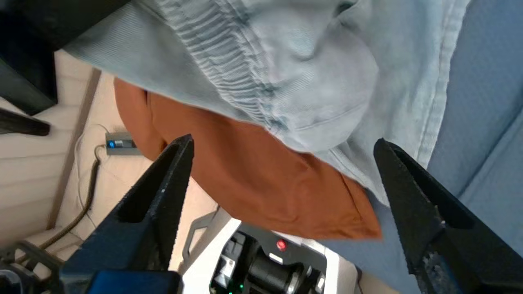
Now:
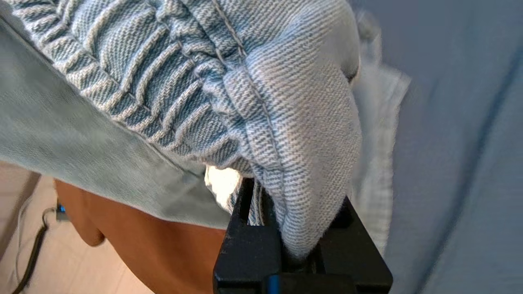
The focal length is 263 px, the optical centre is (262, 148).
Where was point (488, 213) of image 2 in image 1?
out of view
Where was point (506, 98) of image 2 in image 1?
out of view
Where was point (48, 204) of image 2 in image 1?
[98, 142]
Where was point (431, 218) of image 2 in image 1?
[489, 117]
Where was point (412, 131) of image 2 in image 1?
[480, 29]
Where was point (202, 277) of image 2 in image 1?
[256, 181]
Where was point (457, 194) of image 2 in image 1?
out of view
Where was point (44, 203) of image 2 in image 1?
[94, 140]
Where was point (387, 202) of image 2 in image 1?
[444, 103]
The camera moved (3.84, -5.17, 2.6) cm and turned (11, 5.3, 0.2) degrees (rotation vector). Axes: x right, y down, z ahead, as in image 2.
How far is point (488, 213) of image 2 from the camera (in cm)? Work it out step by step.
In image 1: out of view, so can't triangulate
Estimated depth ~ 26.4 cm
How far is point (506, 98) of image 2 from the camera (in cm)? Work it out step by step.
In image 1: out of view, so can't triangulate
Estimated depth ~ 27.1 cm
